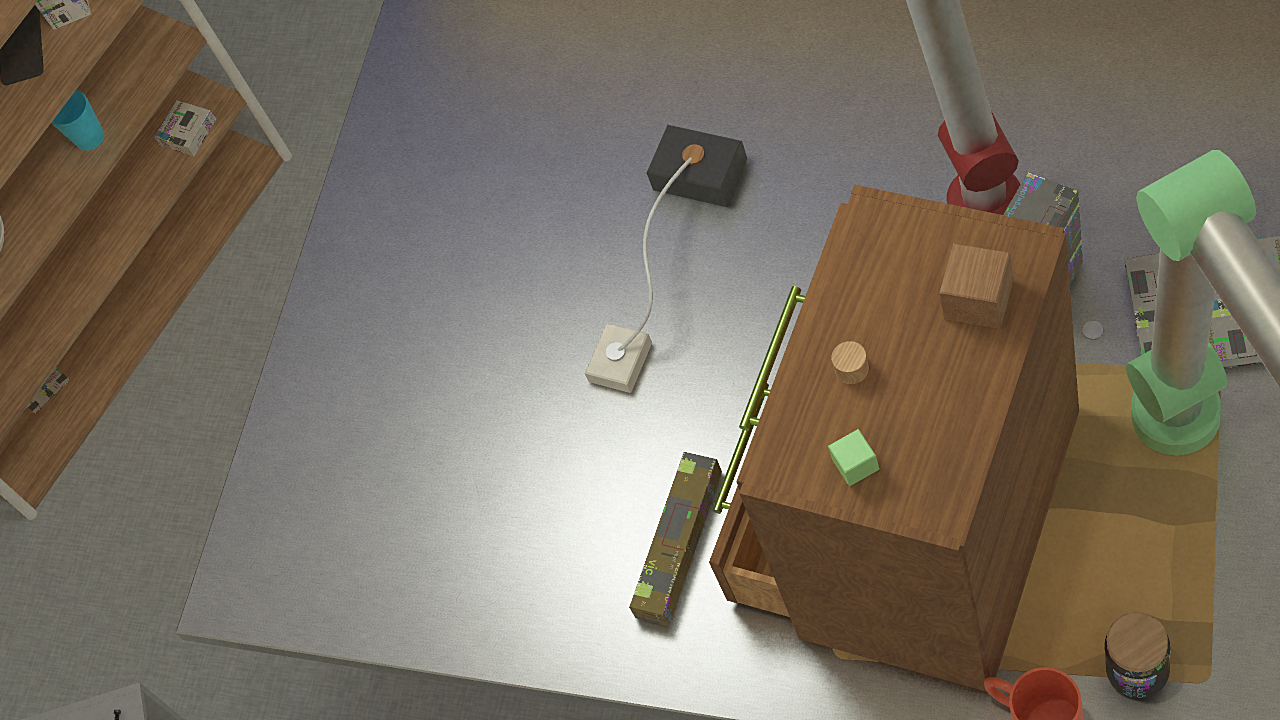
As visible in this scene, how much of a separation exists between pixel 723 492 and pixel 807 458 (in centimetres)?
37.6

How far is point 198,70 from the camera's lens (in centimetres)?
425.7

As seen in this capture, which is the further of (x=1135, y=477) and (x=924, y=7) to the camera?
(x=1135, y=477)

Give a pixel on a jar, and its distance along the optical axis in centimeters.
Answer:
(1137,655), 230.4 centimeters

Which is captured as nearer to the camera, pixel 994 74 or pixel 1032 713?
pixel 1032 713

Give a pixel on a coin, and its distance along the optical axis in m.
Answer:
(1092, 330), 2.591 m

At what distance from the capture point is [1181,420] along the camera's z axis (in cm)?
246.1

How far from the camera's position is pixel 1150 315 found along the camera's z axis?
2562 millimetres

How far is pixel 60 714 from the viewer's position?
114.32 inches

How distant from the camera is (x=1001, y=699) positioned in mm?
2384

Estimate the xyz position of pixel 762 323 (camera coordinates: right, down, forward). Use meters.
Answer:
(0.149, -0.044, 2.688)

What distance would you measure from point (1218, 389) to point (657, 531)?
0.647 metres

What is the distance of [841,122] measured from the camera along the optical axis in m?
2.798

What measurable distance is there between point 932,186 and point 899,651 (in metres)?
0.628

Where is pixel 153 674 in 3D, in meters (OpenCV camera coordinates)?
(-0.808, 0.523, 3.677)

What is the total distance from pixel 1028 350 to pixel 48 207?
2054mm

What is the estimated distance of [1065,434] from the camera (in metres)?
2.491

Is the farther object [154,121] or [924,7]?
[154,121]

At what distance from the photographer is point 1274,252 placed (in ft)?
8.418
